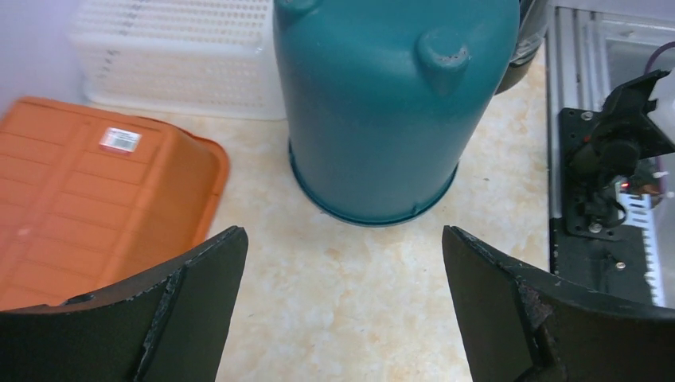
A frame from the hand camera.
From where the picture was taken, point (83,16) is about 0.48 metres away.
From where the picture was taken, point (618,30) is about 0.57 metres away.
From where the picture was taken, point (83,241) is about 0.35 metres away.
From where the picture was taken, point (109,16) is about 0.47 metres away.
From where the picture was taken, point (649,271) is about 0.43 metres away.
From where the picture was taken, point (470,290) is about 0.12 metres away.
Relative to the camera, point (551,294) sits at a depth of 0.08 metres.
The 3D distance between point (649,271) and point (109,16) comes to 0.80 metres.
